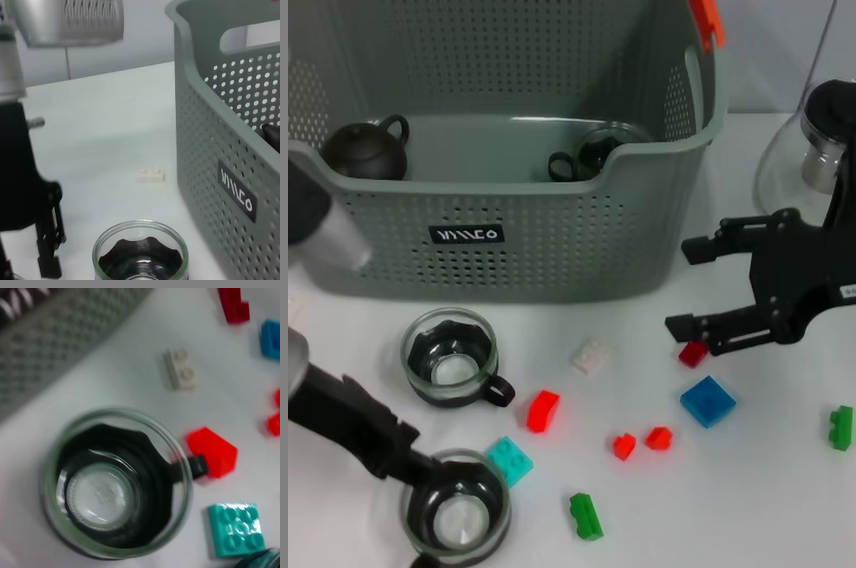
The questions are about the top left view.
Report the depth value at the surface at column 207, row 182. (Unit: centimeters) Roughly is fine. 41 centimeters
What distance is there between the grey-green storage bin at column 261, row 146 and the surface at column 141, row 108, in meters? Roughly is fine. 0.38 meters
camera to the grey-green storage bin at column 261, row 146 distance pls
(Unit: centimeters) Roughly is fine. 30 centimeters
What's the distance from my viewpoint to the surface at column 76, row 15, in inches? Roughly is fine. 13 inches
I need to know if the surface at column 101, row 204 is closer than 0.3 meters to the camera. No
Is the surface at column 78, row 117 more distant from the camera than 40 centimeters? Yes
